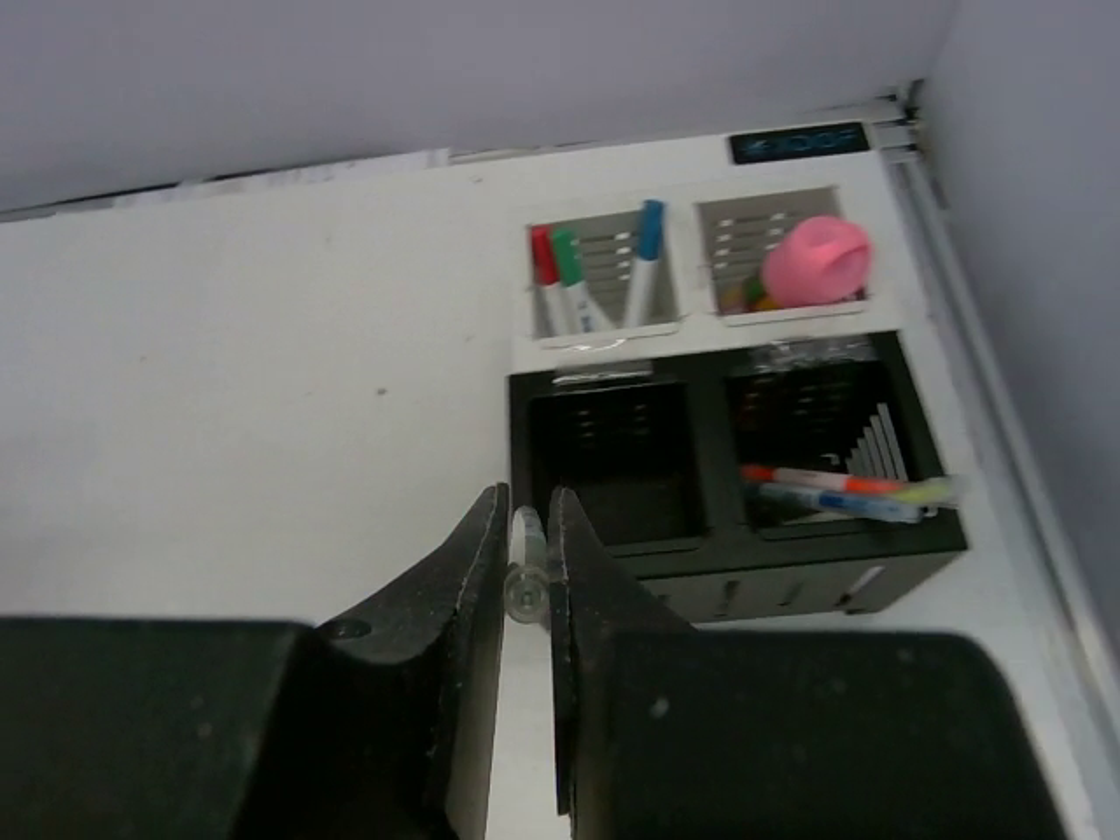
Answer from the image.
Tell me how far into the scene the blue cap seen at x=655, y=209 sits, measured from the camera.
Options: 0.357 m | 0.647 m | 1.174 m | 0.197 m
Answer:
0.357 m
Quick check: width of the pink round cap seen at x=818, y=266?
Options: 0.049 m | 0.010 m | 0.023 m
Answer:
0.049 m
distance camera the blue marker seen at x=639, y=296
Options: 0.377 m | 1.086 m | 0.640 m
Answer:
0.377 m
